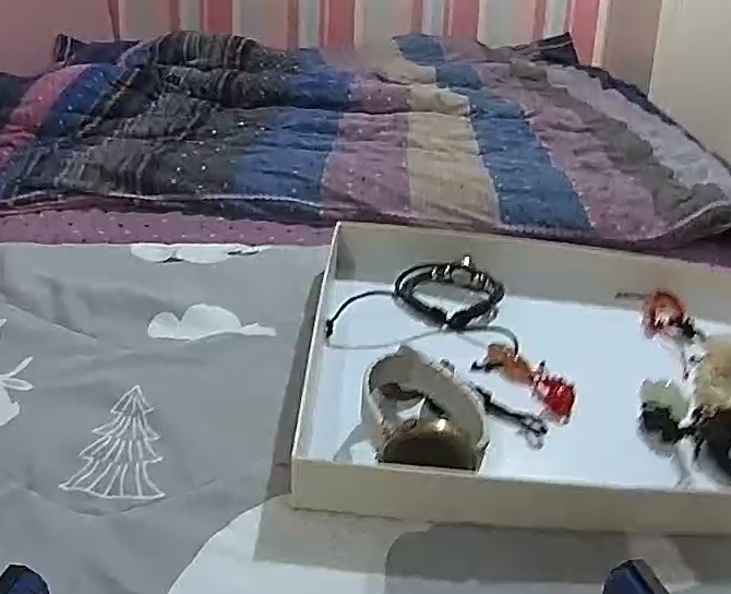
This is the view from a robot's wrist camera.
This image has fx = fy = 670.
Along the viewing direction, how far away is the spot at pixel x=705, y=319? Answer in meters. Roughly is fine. It's about 0.47 m away.
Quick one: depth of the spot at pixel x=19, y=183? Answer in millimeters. Its depth is about 1241 mm.
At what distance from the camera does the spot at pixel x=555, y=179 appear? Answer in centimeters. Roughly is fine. Its depth is about 127 cm.
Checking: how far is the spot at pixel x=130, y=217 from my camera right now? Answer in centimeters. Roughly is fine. Around 118 cm.
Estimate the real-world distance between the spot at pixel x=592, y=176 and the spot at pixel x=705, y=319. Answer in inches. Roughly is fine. It's about 37 in.
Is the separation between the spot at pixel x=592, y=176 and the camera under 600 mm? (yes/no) No
